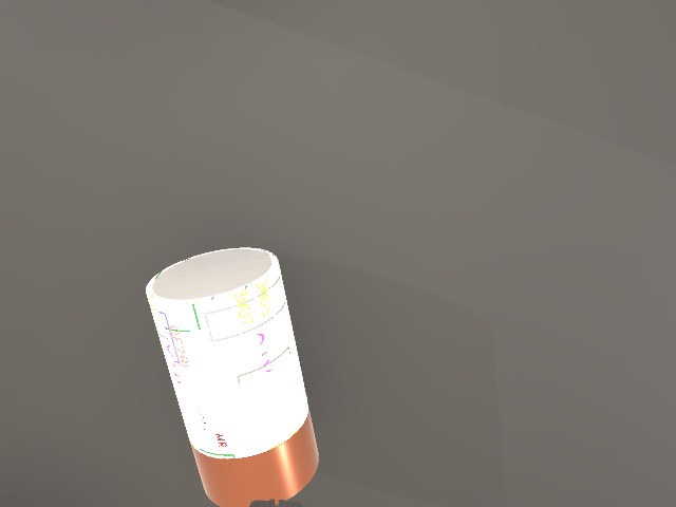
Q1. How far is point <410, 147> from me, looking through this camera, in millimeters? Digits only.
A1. 161

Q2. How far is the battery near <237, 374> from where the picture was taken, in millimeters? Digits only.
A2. 149

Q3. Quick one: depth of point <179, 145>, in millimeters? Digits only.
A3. 162

